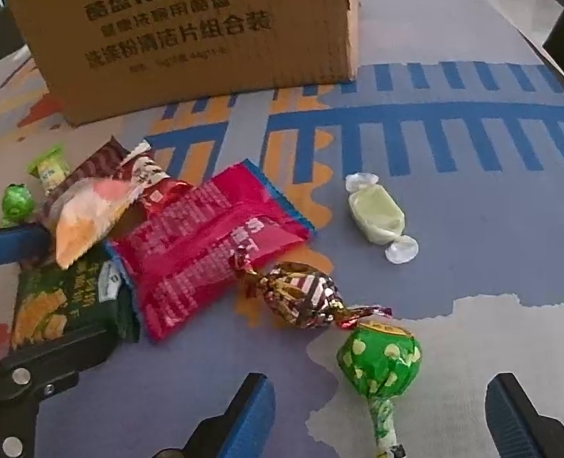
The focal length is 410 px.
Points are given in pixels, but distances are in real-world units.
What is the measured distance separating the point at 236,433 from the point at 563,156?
0.201 meters

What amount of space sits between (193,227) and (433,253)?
0.098 metres

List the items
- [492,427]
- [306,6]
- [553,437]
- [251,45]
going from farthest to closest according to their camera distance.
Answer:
[251,45] > [306,6] > [492,427] > [553,437]

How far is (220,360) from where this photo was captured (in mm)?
145

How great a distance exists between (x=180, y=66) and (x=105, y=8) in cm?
6.8

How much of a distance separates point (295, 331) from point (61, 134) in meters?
0.276

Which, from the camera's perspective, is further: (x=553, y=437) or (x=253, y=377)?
(x=253, y=377)

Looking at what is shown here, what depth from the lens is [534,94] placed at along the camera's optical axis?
0.212 m

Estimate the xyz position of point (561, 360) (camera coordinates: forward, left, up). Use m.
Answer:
(0.112, -0.097, -0.046)

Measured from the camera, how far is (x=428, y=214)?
0.167 metres

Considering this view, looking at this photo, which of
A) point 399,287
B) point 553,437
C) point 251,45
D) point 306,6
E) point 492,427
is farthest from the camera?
point 251,45

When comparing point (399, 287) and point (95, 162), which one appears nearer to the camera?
point (399, 287)

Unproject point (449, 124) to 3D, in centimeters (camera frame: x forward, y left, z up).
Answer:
(20.4, -8.9, 5.9)

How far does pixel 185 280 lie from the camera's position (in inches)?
6.08

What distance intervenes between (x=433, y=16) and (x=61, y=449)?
39.8 cm

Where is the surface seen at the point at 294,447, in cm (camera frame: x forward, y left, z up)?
(11.9, -0.1, -7.1)

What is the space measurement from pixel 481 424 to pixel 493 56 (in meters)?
0.256

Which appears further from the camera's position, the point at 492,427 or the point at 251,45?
the point at 251,45

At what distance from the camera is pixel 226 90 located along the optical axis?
0.262 meters

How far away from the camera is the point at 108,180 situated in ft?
0.602

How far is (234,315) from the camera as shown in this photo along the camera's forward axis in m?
0.156

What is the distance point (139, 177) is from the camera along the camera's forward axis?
0.643 feet

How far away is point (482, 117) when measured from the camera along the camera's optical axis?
204 mm
